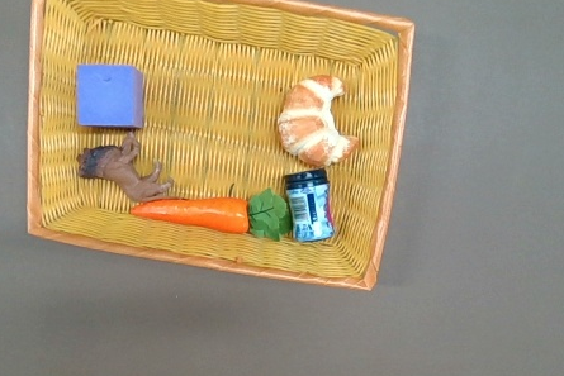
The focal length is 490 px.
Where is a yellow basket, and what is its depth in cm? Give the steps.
Location: (221, 53)
Edges: (29, 102), (398, 155)
Span in the image = √((398 − 29)² + (155 − 102)²) = 373 px
Real span ≈ 39.7 cm
Distance = focal length × real span / span in the image = 490 × 39.7 / 373 = 52.2 cm
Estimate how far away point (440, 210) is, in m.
0.59
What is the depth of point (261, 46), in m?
0.56
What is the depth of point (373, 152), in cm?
55.5
